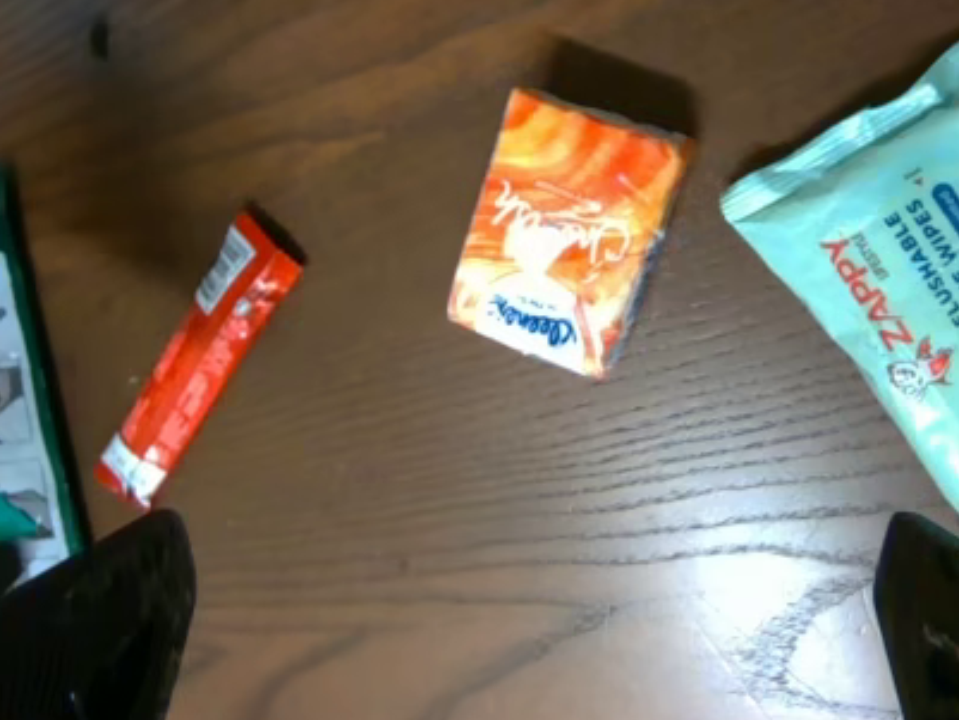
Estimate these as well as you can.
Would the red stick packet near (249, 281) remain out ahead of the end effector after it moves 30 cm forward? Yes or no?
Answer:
no
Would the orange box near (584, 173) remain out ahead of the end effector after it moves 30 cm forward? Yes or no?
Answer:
no
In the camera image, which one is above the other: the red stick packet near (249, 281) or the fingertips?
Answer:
the red stick packet near (249, 281)
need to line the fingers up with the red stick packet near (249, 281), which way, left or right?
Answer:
left
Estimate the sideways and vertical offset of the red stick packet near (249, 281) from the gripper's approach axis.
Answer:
left by 10.5 cm; down by 4.4 cm
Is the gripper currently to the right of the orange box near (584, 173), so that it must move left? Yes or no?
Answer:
no
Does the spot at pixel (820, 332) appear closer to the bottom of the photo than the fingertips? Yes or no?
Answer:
no
